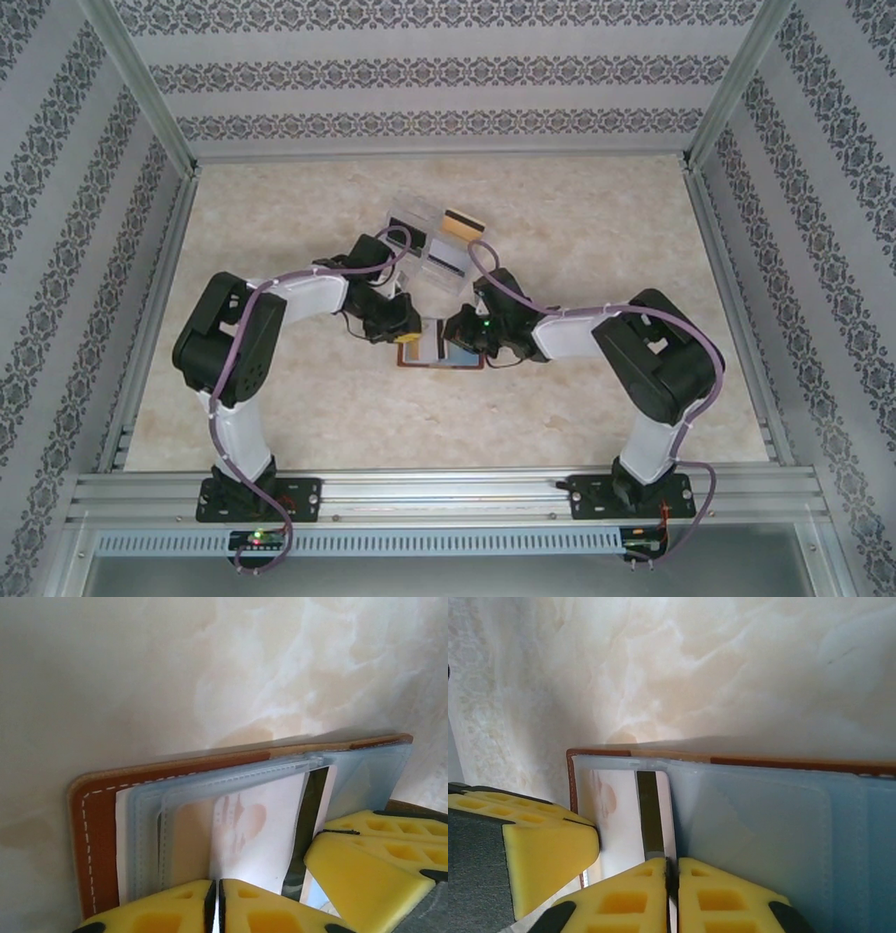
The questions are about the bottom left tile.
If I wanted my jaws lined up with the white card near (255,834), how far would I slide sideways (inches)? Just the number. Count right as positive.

+0.5

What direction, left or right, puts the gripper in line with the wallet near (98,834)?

left

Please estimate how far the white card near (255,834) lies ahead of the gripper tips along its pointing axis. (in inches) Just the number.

0.4

